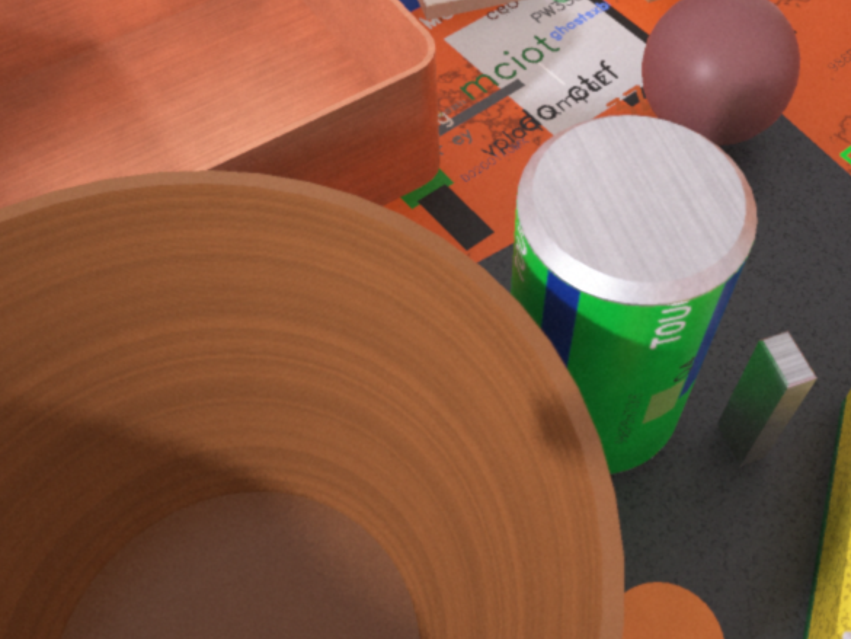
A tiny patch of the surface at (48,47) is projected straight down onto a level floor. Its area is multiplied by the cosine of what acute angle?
90 deg
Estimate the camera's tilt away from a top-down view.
32 deg
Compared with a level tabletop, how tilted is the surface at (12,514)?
67 deg
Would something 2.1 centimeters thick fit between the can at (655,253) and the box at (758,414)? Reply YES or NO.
NO
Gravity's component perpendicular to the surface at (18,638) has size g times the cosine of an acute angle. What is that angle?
65 deg
